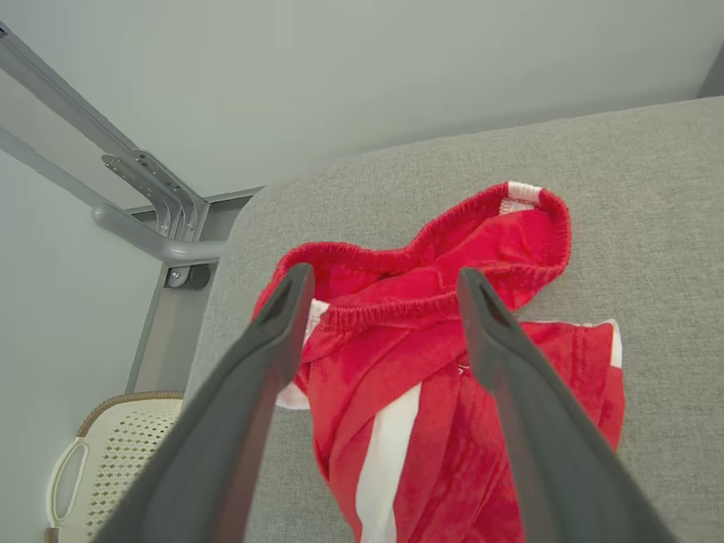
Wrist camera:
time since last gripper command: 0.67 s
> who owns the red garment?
Can't tell who owns it from the photo.
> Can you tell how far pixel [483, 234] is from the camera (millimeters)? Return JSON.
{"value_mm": 210}
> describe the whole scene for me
A crumpled red garment with white trim lies on a grey fabric-like surface, with two dark gripper fingers reaching over it. A pale wall or panel runs behind the surface, and there's a metal frame on the left. Part of a cream basket with holes shows at the lower left.
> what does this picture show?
A gripper's two fingers over a rumpled red and white piece of clothing on a grey surface.
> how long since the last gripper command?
It's been 0.67 s since the last gripper command.
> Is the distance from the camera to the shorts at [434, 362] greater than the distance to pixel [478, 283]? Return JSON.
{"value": true}
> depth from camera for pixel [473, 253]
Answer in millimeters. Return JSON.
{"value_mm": 207}
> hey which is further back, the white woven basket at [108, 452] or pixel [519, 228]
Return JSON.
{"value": "white woven basket at [108, 452]"}
